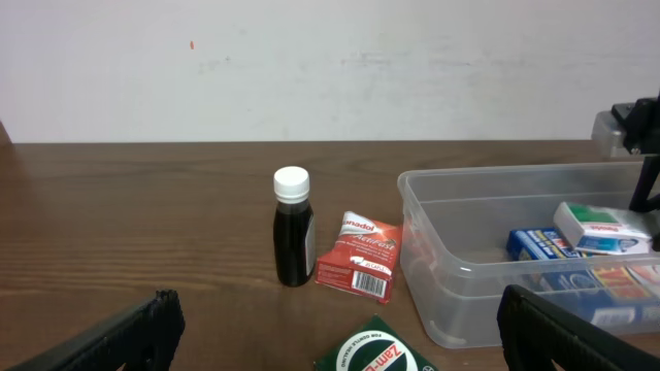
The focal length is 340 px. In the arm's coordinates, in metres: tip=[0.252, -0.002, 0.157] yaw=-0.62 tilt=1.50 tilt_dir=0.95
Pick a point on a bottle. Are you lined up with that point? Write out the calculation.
Bottle: at (294, 215)
Going straight down, the gripper lands: below the image
Gap right in the image ≈ -0.029 m
Gap up in the image ≈ 0.166 m
Image right, in the arm's axes = (cos(yaw), sin(yaw)) = (cos(-0.62), sin(-0.62)) = (0.814, -0.581)
Image up, in the arm's axes = (-sin(yaw), cos(yaw)) = (0.581, 0.814)
Move = gap right × image right + gap up × image up = -0.029 × (0.814, -0.581) + 0.166 × (0.581, 0.814) = (0.073, 0.152) m
Goal = tip + move = (0.252, -0.002) + (0.073, 0.152) = (0.325, 0.150) m
Distance to move = √(0.073² + 0.152²) = 0.169 m
Lined up (within 0.02 m)? 0.169 ≥ 0.02, so no
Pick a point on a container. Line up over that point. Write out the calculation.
Container: at (466, 204)
Going straight down, the gripper lands: below the image
Gap right in the image ≈ 0.129 m
Gap up in the image ≈ 0.195 m
Image right, in the arm's axes = (cos(yaw), sin(yaw)) = (cos(-0.62), sin(-0.62)) = (0.814, -0.581)
Image up, in the arm's axes = (-sin(yaw), cos(yaw)) = (0.581, 0.814)
Move = gap right × image right + gap up × image up = 0.129 × (0.814, -0.581) + 0.195 × (0.581, 0.814) = (0.218, 0.084) m
Goal = tip + move = (0.252, -0.002) + (0.218, 0.084) = (0.470, 0.082) m
Distance to move = √(0.218² + 0.084²) = 0.234 m
Already lined up (within 0.02 m)? 0.234 ≥ 0.02, so no
